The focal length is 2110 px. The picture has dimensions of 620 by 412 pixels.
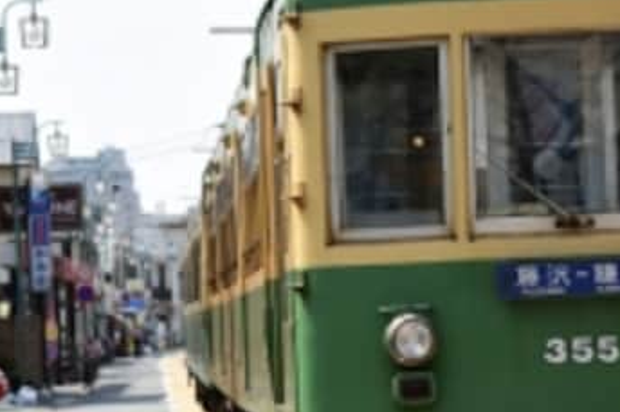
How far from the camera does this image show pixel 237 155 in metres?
14.9

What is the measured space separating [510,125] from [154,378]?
56957mm

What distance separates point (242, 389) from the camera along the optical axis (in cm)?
1512

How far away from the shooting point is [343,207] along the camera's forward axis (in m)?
9.34

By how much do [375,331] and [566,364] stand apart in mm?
832

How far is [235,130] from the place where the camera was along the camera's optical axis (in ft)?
50.1

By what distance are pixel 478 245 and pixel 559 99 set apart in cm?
74

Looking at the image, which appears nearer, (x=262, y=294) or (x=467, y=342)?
(x=467, y=342)

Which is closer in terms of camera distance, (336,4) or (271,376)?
(336,4)

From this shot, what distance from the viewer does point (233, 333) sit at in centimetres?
1612

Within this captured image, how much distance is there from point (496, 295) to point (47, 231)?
56.0 m

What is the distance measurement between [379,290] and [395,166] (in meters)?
0.59

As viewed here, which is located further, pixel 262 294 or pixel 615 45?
pixel 262 294

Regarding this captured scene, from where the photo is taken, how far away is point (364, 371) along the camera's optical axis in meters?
9.12

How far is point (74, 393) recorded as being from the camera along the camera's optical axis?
54722 millimetres

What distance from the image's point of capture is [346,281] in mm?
9162

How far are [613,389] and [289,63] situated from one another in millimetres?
2040

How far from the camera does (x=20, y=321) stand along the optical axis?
5278 centimetres

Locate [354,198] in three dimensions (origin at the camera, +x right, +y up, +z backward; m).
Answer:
(0.20, 0.03, -9.36)

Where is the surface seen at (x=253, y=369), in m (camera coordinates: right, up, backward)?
(-0.36, -1.04, -13.35)

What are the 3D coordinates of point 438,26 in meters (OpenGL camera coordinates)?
(0.56, 0.79, -9.27)
